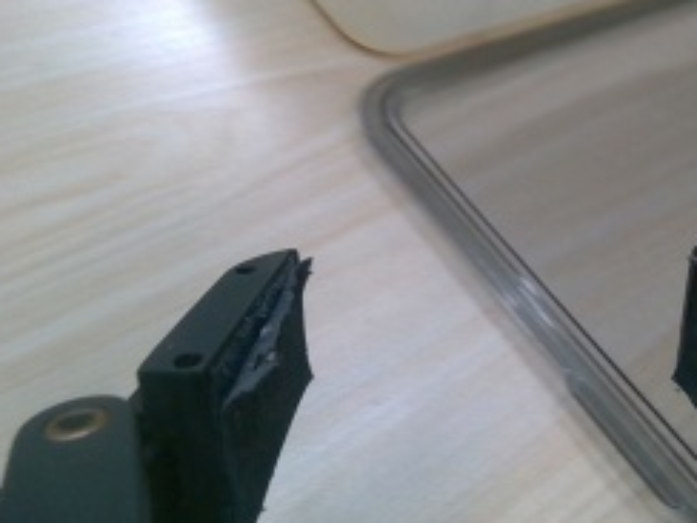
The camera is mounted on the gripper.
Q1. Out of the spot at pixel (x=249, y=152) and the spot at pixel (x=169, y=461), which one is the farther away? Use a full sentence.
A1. Between the spot at pixel (x=249, y=152) and the spot at pixel (x=169, y=461), the object deeper in the scene is the spot at pixel (x=249, y=152).

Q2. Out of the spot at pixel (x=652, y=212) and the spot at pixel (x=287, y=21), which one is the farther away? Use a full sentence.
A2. Between the spot at pixel (x=652, y=212) and the spot at pixel (x=287, y=21), the object deeper in the scene is the spot at pixel (x=287, y=21).

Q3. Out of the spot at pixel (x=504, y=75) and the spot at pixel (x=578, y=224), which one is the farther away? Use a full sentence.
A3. Between the spot at pixel (x=504, y=75) and the spot at pixel (x=578, y=224), the object deeper in the scene is the spot at pixel (x=504, y=75).

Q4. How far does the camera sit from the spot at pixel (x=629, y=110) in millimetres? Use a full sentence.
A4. In camera coordinates, the spot at pixel (x=629, y=110) has a depth of 246 mm.

